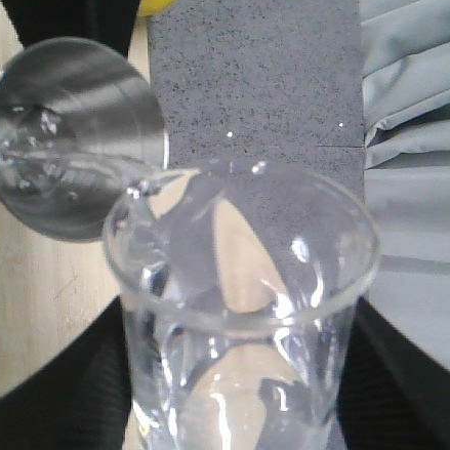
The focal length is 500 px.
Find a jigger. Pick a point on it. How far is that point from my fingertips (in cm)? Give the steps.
Where the fingertips would meet: pixel (243, 329), depth ~ 11.7 cm
Jigger: pixel (71, 129), depth ~ 13.2 cm
Forward = object depth - fingertip depth = 13.2 - 11.7 = 1.5 cm
Right of the fingertips ~ -4.5 cm
Down from the fingertips ~ -4.9 cm
Straight-line distance = sqrt(forward**2 + right**2 + down**2) = sqrt(1.5**2 + (-4.5)**2 + (-4.9)**2) = 6.8 cm
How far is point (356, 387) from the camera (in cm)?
9.7
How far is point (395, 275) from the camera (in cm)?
62.9
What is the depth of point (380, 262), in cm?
63.2
